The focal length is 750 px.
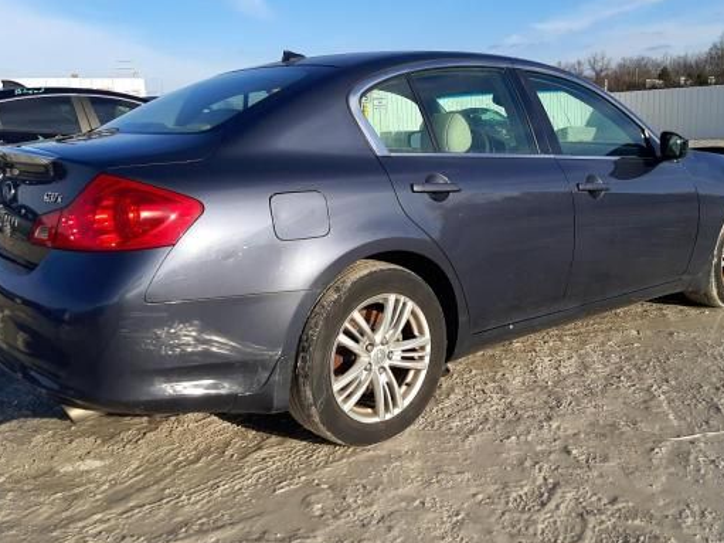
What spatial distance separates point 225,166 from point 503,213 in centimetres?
127

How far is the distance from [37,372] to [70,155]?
30.0 inches

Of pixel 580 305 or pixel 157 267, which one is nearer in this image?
pixel 157 267

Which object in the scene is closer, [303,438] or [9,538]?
[9,538]

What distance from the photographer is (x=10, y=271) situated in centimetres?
271

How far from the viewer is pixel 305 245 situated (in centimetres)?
262

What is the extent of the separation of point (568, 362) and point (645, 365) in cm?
38

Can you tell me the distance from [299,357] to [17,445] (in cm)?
130

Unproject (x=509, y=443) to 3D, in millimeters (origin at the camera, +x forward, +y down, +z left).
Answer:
(2946, 676, -582)

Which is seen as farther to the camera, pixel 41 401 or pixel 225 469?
pixel 41 401

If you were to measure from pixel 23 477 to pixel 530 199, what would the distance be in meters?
2.35

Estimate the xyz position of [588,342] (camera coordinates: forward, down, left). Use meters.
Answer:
(4.13, 0.39, -1.26)

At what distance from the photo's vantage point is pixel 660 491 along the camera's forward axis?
8.37 ft

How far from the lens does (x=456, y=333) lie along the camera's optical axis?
10.5ft

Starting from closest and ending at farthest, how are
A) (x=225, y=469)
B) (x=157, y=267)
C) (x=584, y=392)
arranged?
(x=157, y=267)
(x=225, y=469)
(x=584, y=392)

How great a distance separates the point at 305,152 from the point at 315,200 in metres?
0.22

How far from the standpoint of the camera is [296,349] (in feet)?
8.81

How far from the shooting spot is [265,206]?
8.40 ft

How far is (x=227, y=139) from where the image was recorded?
2680 mm

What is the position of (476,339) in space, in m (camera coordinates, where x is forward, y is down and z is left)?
(3.27, 0.30, -0.50)

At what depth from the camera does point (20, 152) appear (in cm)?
284

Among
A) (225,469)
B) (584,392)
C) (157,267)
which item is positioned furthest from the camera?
(584,392)

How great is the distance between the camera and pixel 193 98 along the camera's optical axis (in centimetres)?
340
